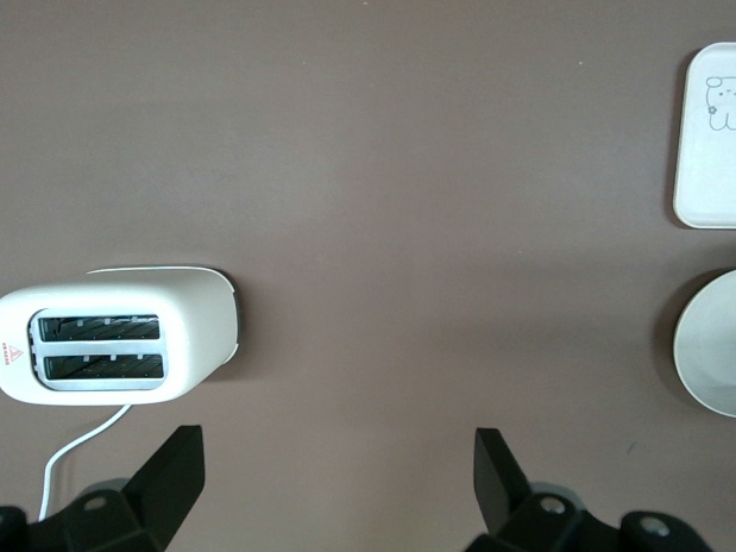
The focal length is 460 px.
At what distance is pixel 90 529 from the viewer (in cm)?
9.6

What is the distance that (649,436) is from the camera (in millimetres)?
628

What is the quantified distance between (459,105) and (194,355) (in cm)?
43.3

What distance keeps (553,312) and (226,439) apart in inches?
19.12

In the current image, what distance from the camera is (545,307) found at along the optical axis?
0.611 meters

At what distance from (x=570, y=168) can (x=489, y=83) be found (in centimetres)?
14.8

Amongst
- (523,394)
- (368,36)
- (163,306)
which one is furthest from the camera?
(523,394)

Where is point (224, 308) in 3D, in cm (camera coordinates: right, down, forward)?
(-18.0, 4.1, 57.4)

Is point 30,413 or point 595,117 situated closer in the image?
point 595,117

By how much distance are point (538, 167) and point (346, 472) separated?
0.490 m

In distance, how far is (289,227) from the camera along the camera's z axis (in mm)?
608

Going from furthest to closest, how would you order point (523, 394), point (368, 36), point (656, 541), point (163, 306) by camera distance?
point (523, 394) > point (368, 36) > point (163, 306) > point (656, 541)

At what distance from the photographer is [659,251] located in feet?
1.957

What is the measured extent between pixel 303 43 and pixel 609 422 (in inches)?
25.41

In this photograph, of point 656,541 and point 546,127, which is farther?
point 546,127

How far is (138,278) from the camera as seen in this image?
53.3 cm

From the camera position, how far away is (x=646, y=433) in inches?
24.73

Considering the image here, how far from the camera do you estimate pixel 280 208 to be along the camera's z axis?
1.986 feet

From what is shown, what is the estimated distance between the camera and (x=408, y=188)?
59.7 centimetres

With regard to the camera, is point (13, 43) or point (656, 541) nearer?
point (656, 541)

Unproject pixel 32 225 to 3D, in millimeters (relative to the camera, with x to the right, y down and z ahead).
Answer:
(-455, -69, 620)

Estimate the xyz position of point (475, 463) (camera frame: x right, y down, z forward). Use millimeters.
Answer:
(38, 66, 162)

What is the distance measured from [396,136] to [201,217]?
0.277m
